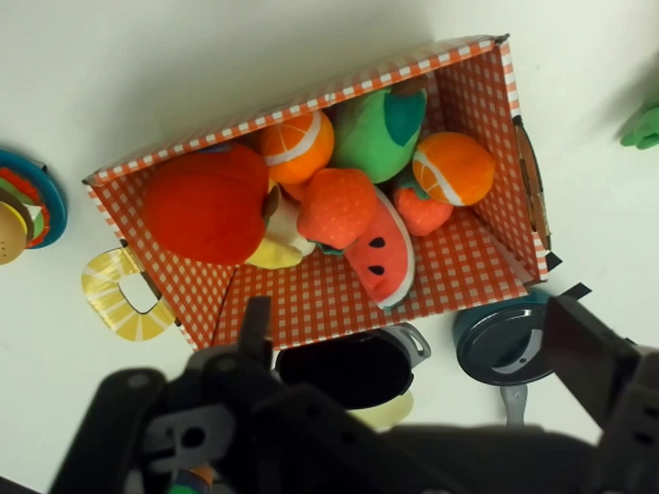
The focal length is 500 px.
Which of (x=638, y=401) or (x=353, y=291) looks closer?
(x=638, y=401)

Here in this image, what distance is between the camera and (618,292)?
515mm

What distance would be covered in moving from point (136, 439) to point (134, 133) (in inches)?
13.92

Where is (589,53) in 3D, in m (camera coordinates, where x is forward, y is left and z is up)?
(0.375, -0.188, 0.141)

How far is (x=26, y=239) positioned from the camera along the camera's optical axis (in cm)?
39.2

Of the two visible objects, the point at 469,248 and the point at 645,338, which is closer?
the point at 469,248

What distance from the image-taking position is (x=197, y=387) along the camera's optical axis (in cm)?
11.1

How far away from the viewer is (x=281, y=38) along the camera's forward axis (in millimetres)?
360

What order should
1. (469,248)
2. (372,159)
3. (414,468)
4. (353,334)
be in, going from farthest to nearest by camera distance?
1. (353,334)
2. (469,248)
3. (372,159)
4. (414,468)

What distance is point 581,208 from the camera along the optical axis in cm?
45.5

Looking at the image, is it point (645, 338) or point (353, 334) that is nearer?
point (353, 334)

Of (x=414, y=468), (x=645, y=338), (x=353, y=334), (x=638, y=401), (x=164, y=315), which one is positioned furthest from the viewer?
(x=645, y=338)

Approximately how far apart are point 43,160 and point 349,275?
27.1cm

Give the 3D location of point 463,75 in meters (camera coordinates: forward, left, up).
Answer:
(0.330, -0.086, 0.111)

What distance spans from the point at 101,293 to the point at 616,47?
0.405 meters

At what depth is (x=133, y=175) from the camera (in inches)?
13.64

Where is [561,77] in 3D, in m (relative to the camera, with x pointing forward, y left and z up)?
(0.385, -0.173, 0.127)

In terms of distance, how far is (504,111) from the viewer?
11.70 inches

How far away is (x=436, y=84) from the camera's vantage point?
37.5cm

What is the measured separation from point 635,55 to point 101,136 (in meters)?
0.409

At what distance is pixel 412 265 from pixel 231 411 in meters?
0.293

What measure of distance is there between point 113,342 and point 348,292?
0.919 ft

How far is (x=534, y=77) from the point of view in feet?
1.260
